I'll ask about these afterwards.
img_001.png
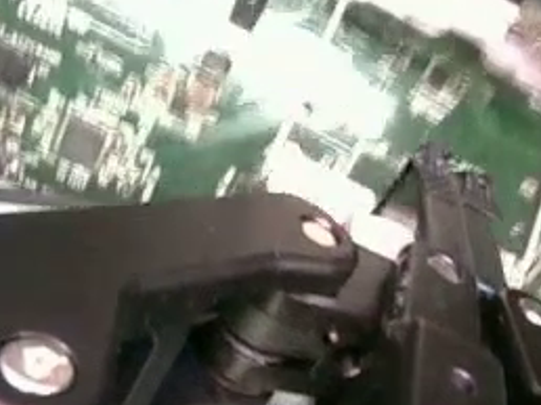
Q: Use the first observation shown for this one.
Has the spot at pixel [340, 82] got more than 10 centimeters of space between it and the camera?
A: yes
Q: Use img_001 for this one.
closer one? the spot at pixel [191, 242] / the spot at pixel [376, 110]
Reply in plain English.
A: I'd say the spot at pixel [191, 242].
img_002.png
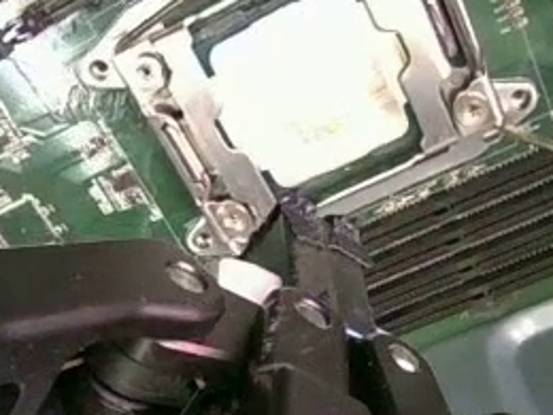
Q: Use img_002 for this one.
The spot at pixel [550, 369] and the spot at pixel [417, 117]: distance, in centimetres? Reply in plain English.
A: About 8.0 centimeters apart.
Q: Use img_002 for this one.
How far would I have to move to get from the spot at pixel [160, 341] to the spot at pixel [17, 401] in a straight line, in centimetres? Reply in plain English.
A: That's roughly 2.0 centimeters.
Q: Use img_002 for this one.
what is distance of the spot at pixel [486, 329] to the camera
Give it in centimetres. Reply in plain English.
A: The depth is 25.5 centimeters.
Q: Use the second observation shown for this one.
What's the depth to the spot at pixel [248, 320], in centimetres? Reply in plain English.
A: The depth is 12.1 centimeters.
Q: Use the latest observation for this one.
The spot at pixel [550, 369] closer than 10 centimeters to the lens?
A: no
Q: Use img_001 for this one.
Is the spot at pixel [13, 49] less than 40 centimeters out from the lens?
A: yes
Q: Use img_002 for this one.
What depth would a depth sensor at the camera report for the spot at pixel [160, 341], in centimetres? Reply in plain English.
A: About 10.5 centimeters.
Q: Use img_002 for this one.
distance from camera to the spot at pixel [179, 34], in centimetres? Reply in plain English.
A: About 21.3 centimeters.
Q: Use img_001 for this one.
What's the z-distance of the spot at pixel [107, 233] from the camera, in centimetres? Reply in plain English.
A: It's roughly 9.4 centimeters from the lens.
